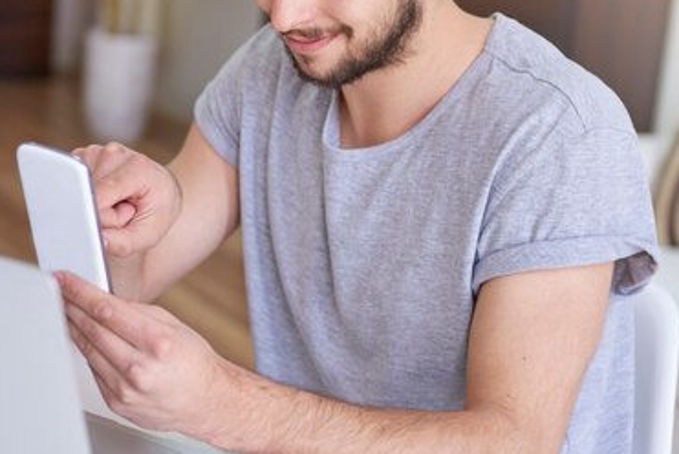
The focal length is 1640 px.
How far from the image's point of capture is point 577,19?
3504 mm

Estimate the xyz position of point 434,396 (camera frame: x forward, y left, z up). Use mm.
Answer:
(1479, -85, -152)

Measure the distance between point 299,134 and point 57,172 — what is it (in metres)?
0.49

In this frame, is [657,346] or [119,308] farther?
[657,346]

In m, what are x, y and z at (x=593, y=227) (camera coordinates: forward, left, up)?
(1.35, -0.21, 0.00)

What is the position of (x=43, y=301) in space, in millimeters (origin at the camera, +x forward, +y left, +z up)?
(909, 165, -41)

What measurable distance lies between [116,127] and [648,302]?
402 centimetres

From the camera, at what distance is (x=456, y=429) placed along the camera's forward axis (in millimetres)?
1276

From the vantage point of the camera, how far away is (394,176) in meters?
1.49

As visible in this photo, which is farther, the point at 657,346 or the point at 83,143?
the point at 83,143

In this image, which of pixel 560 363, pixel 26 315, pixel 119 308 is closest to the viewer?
pixel 26 315

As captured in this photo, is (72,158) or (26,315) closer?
(26,315)

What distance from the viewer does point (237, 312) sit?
151 inches

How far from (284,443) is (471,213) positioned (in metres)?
0.30

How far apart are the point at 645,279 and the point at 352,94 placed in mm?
339

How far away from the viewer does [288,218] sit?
1.60 m

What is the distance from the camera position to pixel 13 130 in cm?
529

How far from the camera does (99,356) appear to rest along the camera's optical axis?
1.15m

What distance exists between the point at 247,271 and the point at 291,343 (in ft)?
0.28

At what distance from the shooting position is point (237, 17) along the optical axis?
17.7 ft

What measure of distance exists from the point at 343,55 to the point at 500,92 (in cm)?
15

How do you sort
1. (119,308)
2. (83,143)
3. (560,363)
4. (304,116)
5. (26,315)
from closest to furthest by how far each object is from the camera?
1. (26,315)
2. (119,308)
3. (560,363)
4. (304,116)
5. (83,143)

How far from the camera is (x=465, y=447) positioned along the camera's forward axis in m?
1.27
